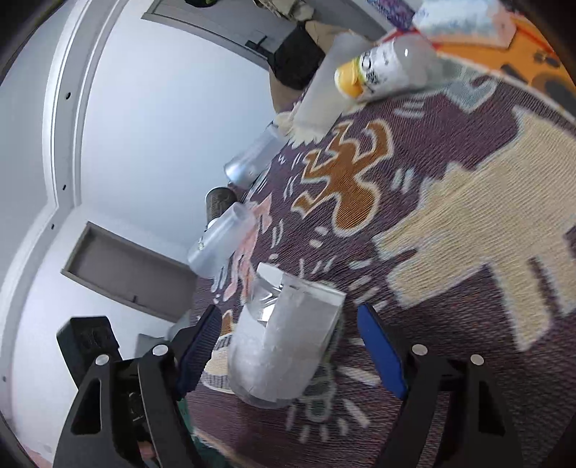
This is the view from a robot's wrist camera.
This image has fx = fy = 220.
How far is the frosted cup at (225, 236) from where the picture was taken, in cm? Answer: Depth: 39.8 centimetres.
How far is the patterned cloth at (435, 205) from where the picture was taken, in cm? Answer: Depth: 12.5 centimetres.
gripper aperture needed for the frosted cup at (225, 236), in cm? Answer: Around 6.8 centimetres across.
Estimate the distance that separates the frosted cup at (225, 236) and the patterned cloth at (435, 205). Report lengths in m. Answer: Close to 0.348 metres.
